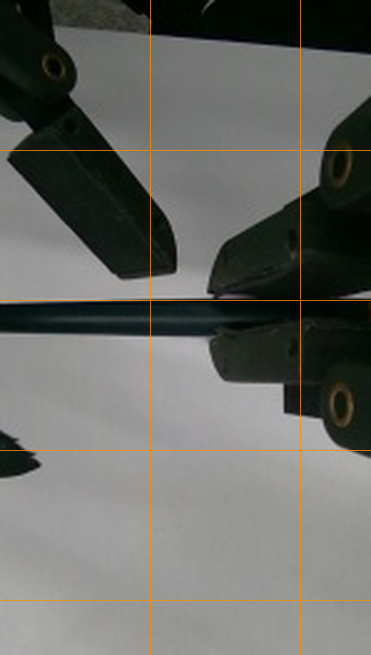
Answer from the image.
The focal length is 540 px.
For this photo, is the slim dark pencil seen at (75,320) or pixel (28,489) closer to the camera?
slim dark pencil seen at (75,320)
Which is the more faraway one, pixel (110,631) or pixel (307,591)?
pixel (110,631)
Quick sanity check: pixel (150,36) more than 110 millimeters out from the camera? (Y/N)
Y.
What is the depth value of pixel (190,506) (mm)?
227
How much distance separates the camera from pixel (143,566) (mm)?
234
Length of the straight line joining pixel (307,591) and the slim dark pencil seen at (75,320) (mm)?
166
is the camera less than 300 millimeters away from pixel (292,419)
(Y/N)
Y.
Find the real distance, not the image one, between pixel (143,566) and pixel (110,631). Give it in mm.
35
